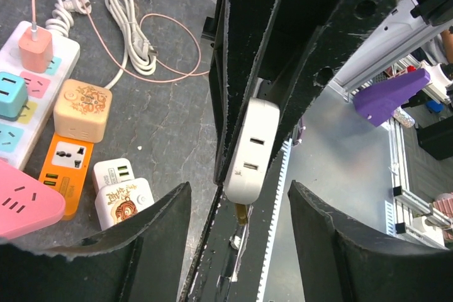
Straight-line range from the fingertips to the tan cube adapter at (83, 105): 27.9 centimeters.
The lateral offset of the white power strip at (18, 133) from the gripper fingertips is 28.0 centimeters to the left.
Among the plug at (7, 95) and the pink power strip at (20, 206), the end effector's fingertips are closer to the pink power strip.
